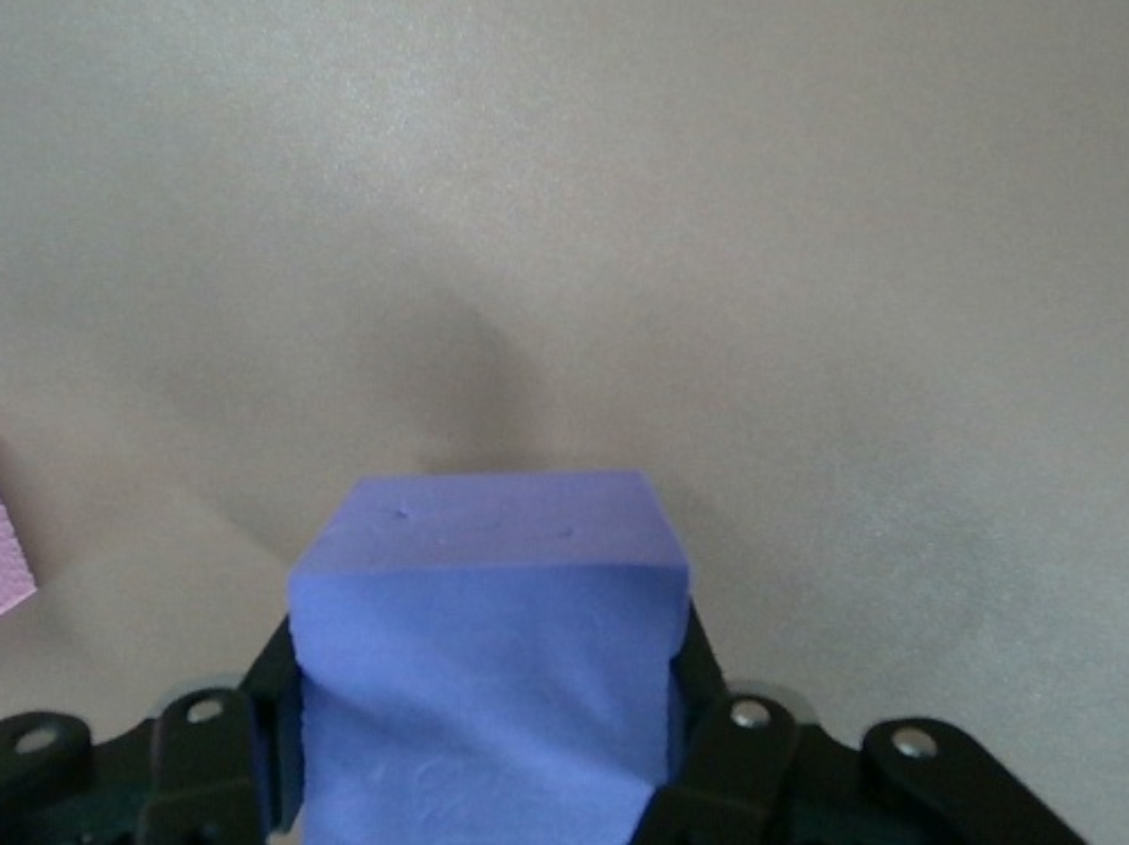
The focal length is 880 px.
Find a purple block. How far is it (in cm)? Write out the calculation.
Pixel: (490, 625)
Edges: (303, 666), (668, 666)
Span in pixels = 668 − 303 = 365 px
Actual span ≈ 5.6 cm
Depth = focal length × actual span ÷ span in pixels = 880 × 5.6 ÷ 365 = 13.5 cm
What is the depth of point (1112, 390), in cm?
22.7
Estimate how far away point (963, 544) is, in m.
0.232
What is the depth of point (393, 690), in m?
0.132
